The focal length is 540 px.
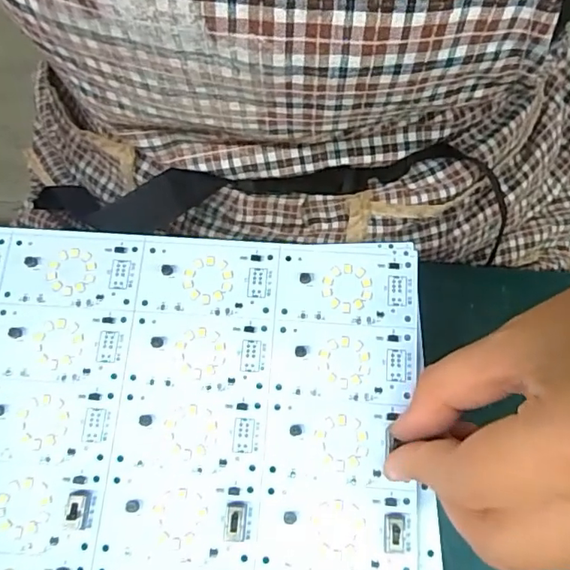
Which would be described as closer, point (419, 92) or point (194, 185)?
point (419, 92)

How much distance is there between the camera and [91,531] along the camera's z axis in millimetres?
204

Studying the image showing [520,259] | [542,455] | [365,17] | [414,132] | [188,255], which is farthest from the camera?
[520,259]

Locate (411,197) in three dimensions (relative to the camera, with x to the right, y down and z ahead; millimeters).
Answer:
(72, -49, 308)

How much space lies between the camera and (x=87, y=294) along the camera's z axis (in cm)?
23.5

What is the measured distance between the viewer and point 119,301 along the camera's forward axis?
9.20 inches

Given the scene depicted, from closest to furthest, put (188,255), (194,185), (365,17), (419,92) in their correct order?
(365,17) < (419,92) < (188,255) < (194,185)

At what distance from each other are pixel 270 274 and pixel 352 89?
85mm

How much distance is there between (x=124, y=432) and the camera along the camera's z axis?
8.51 inches

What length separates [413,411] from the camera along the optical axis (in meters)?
0.197

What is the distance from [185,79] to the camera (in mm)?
193

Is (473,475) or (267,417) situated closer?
(473,475)

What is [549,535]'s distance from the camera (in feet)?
0.485

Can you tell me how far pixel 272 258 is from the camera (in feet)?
0.781

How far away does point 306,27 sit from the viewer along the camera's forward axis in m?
0.168

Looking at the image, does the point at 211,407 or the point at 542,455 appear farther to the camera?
the point at 211,407

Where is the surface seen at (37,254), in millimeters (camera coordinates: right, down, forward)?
(-109, -13, 241)

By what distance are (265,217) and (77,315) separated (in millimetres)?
126

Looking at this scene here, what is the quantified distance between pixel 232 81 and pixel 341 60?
3.8 centimetres

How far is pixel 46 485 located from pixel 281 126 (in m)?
0.168

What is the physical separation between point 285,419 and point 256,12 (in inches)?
5.76

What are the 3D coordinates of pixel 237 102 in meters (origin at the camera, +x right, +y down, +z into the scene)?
(-0.018, -0.068, 0.205)

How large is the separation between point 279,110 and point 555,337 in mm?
125
